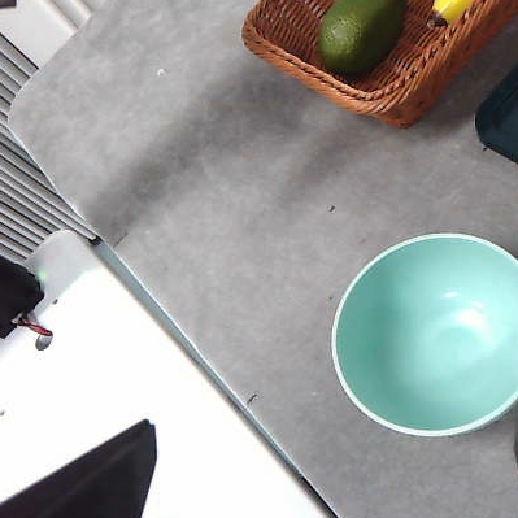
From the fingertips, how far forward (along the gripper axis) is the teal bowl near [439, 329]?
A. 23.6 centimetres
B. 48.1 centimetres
A

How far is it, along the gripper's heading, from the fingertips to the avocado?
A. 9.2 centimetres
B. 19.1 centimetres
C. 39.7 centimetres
C

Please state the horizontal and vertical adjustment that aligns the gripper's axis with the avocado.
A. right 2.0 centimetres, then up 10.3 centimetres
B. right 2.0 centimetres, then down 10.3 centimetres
A

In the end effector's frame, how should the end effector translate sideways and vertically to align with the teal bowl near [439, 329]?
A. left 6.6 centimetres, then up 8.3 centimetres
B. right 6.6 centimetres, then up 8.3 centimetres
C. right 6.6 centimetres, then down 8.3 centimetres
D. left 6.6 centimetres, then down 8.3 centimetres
C

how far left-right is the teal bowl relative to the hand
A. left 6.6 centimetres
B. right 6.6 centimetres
B

